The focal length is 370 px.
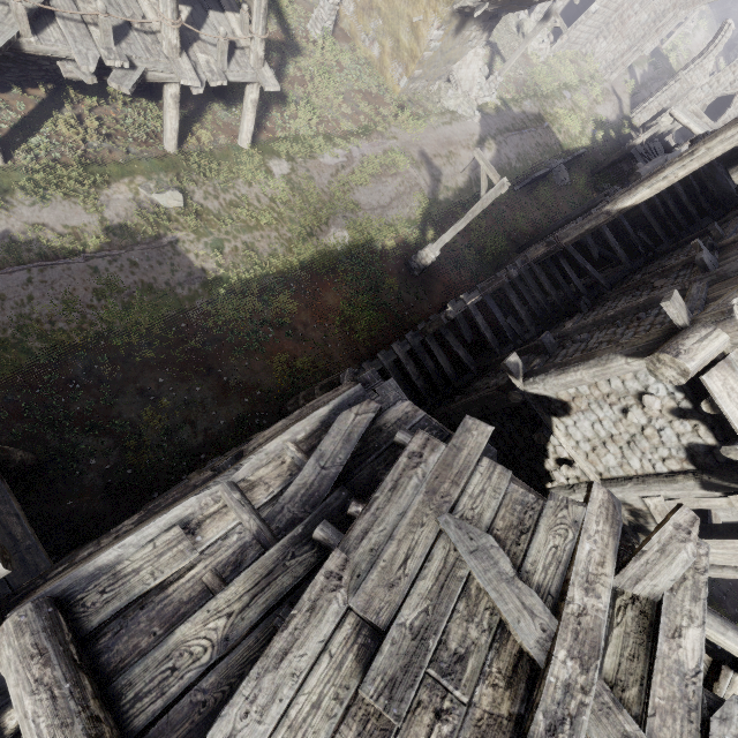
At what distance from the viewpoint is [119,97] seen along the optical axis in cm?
1150

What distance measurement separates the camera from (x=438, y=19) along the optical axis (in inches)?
611

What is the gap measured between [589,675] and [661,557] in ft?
4.46

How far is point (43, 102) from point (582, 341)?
15558mm

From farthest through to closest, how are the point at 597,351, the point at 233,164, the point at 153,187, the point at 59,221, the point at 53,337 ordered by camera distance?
the point at 233,164
the point at 153,187
the point at 59,221
the point at 53,337
the point at 597,351

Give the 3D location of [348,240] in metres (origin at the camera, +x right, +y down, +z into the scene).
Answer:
(-0.75, -4.81, 13.80)

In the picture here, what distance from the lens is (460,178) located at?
60.4 feet

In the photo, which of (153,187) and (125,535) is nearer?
(125,535)

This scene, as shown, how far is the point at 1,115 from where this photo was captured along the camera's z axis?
9656mm

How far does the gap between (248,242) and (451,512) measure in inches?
422

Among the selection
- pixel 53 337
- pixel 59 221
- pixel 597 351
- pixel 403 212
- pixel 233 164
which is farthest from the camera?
pixel 403 212

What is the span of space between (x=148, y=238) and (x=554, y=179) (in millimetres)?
23167

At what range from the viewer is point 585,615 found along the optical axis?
3303mm

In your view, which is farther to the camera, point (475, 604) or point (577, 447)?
point (577, 447)

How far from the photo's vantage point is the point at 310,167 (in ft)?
46.2

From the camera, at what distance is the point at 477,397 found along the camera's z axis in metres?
8.80

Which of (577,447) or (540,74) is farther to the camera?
(540,74)

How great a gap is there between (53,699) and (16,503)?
13.9 ft

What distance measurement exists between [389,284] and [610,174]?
75.2ft

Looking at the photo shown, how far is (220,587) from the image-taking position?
143 inches

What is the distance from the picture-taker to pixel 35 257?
8.80 metres

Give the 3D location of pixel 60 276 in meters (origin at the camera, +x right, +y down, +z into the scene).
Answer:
(-7.45, -2.24, 8.91)

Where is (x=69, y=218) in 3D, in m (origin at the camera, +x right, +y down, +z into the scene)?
(-7.64, -3.84, 9.42)
